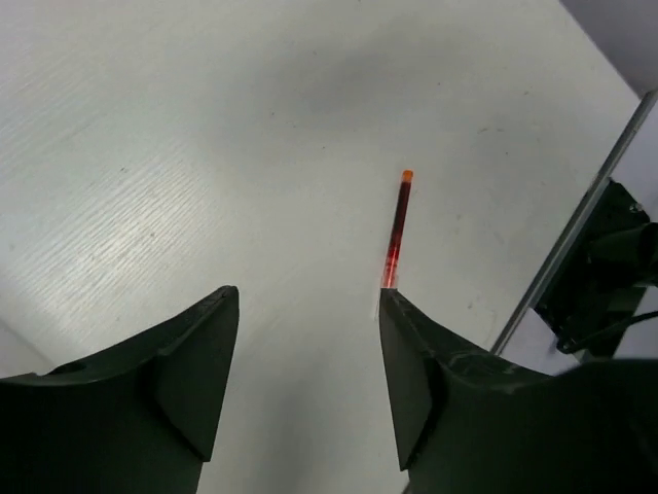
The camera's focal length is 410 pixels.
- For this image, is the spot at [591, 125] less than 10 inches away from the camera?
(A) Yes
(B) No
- (B)
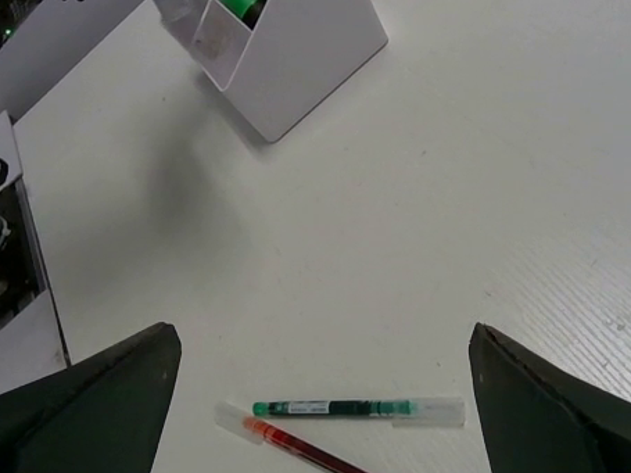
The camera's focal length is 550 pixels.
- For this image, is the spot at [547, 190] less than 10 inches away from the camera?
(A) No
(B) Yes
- (A)
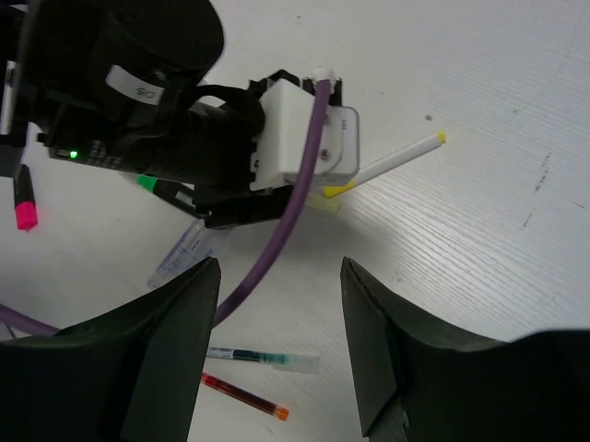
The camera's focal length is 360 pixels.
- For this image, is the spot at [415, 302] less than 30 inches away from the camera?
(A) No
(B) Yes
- (B)
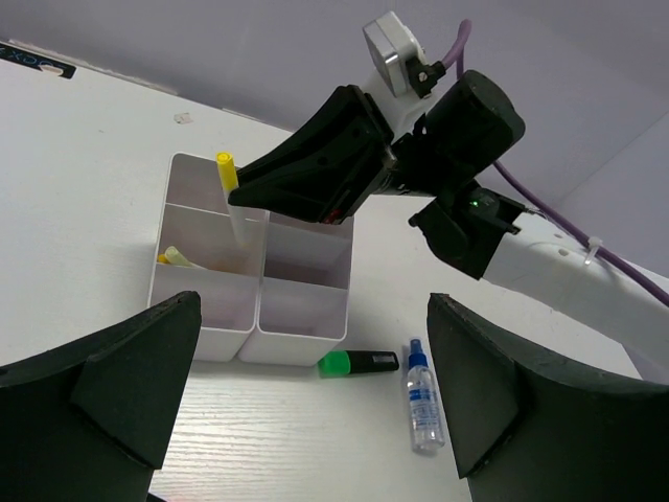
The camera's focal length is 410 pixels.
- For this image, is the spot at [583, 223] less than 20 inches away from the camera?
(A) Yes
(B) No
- (B)
